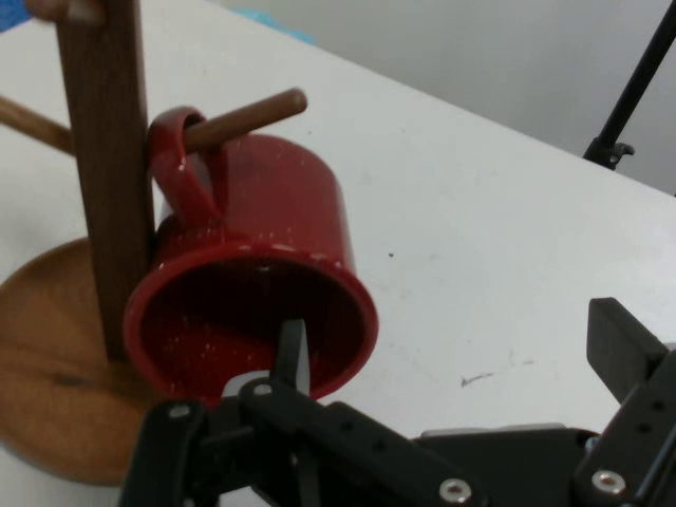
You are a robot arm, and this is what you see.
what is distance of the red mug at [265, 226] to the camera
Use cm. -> 24 cm
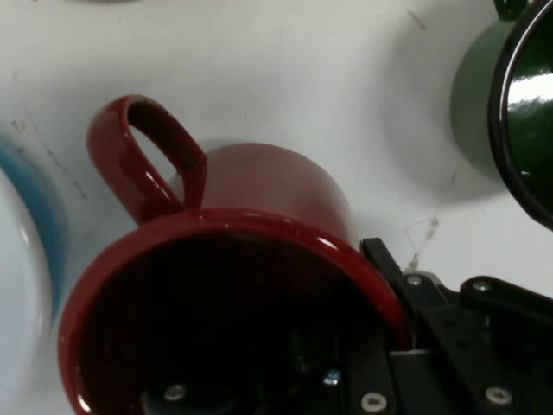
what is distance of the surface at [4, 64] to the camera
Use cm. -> 24 cm
